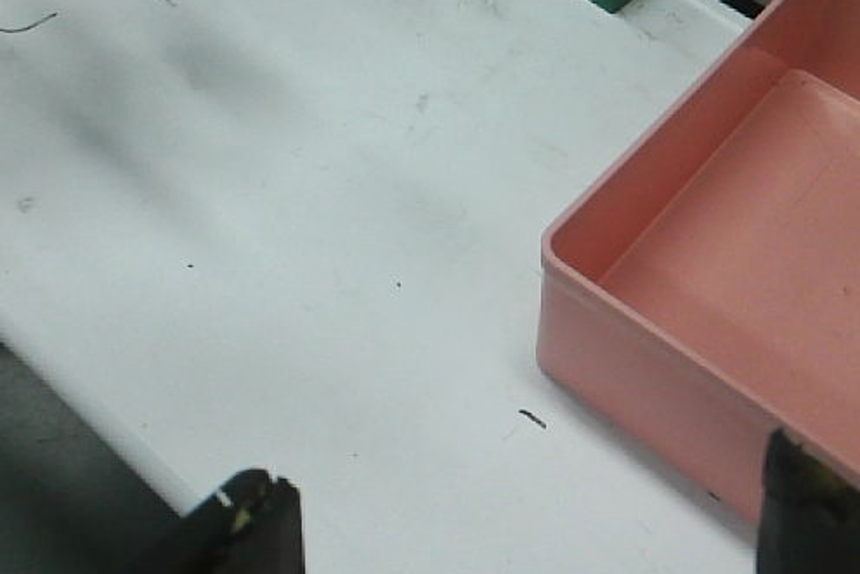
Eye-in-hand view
* **claw tip to the pink bin at x=822, y=255 distance:** 42.4 cm
